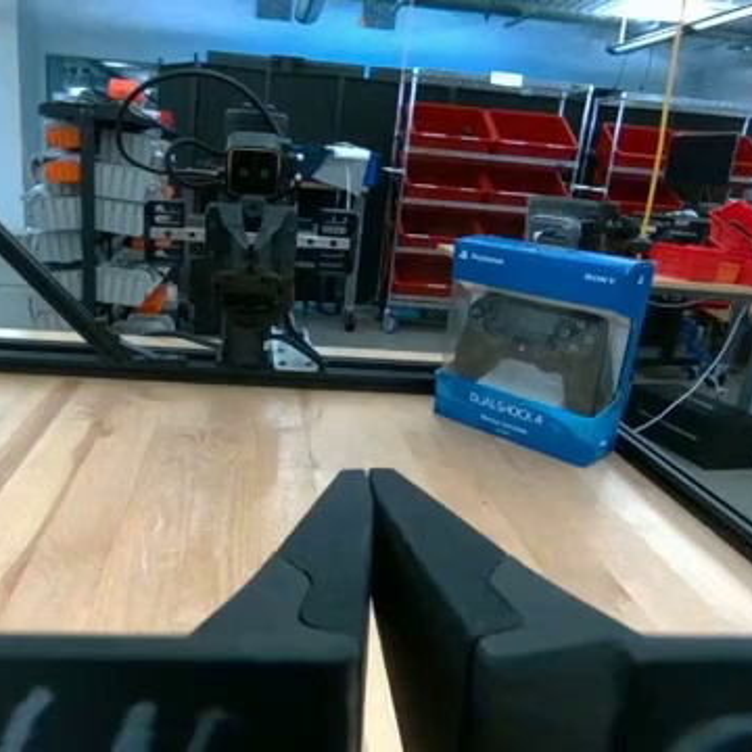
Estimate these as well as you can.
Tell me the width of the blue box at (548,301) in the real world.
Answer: 164 mm
